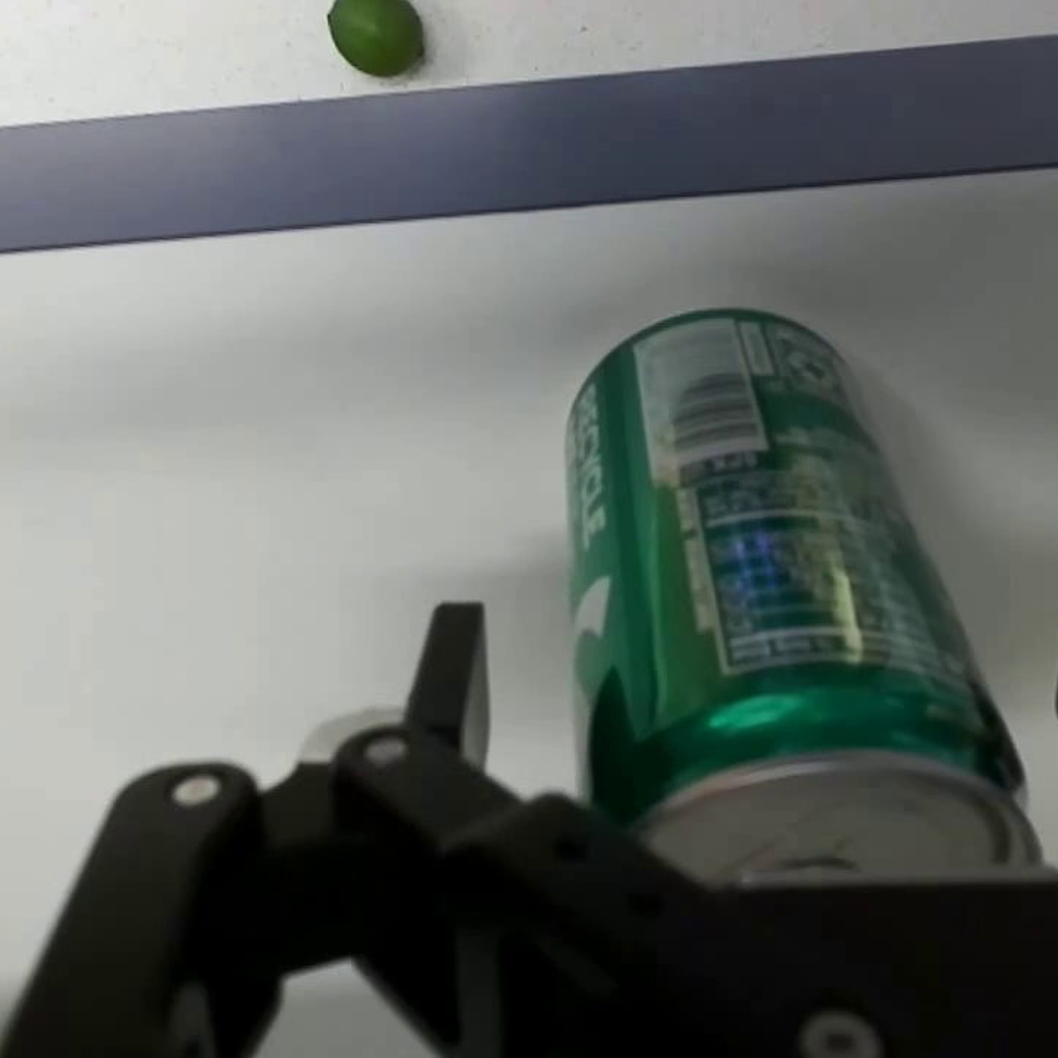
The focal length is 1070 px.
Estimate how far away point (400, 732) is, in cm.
11.6
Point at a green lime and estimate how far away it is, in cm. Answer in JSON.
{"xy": [390, 56], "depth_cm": 74.0}
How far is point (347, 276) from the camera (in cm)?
18.7
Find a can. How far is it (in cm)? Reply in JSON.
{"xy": [794, 744], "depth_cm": 12.1}
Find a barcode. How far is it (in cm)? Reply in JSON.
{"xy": [697, 384], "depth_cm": 17.0}
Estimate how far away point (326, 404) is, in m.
0.20
